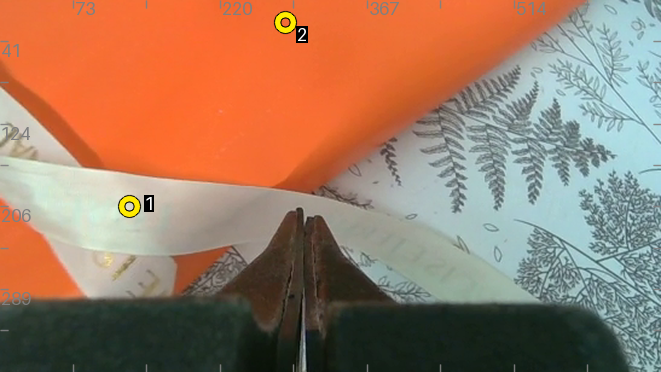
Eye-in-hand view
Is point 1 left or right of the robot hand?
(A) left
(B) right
A
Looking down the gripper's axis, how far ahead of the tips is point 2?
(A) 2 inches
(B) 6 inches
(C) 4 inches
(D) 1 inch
C
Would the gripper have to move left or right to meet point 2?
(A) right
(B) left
B
